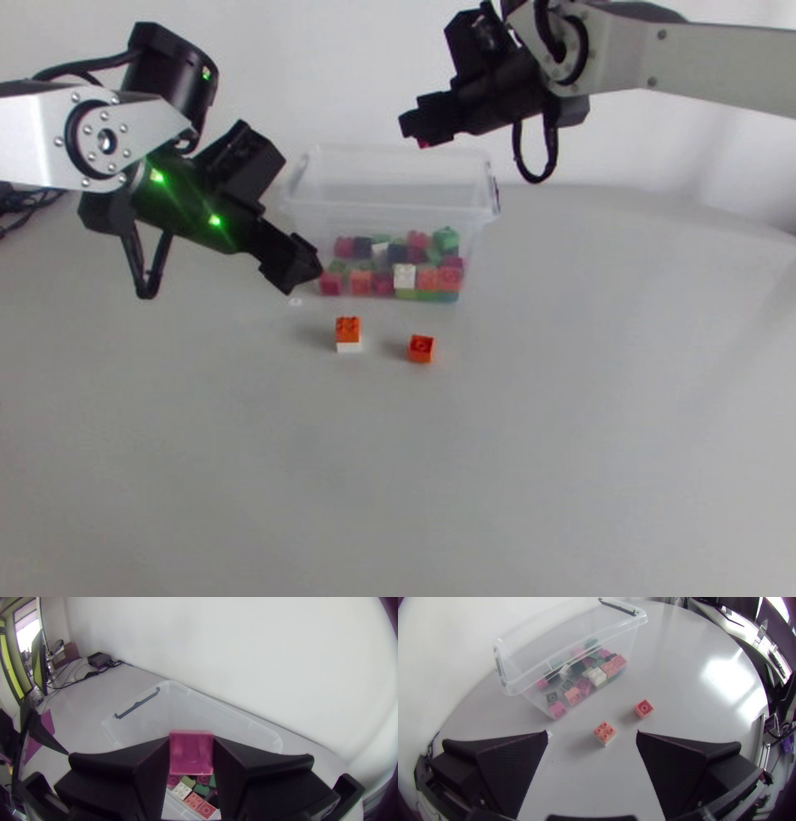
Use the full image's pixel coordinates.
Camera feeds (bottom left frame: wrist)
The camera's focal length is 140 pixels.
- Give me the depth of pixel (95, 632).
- 85.0 cm.
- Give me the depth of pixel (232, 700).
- 52.9 cm.
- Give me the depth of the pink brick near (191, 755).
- 9.8 cm.
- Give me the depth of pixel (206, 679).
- 54.6 cm.
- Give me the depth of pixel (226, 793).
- 6.1 cm.
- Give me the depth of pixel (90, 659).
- 78.9 cm.
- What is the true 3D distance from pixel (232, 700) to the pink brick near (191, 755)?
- 46.0 cm or so.
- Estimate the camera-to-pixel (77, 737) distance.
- The camera is 37.6 cm from pixel (77, 737).
